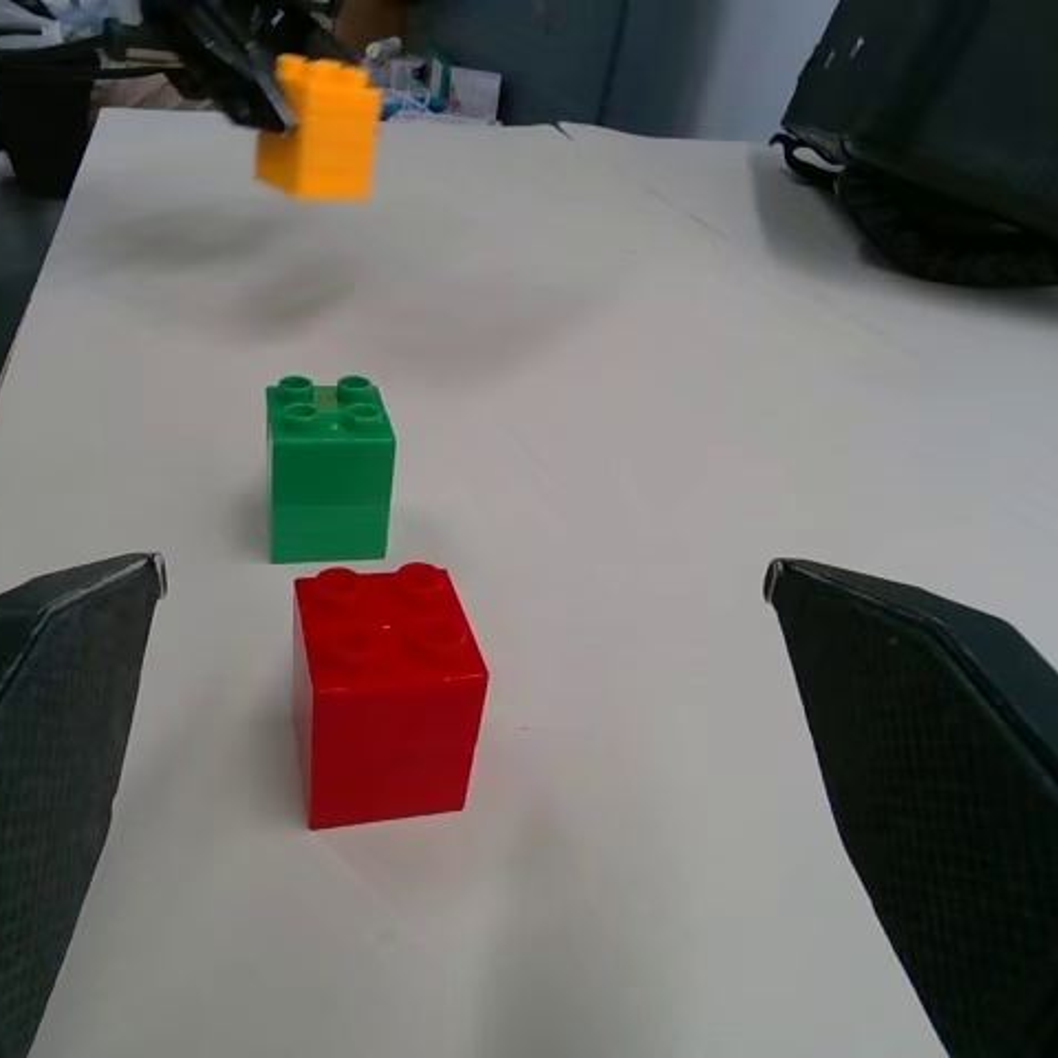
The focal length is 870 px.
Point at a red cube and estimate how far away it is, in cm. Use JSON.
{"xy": [389, 662], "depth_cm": 15.3}
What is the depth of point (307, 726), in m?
0.16
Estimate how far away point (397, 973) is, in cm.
14.8
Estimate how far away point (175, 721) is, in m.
0.19
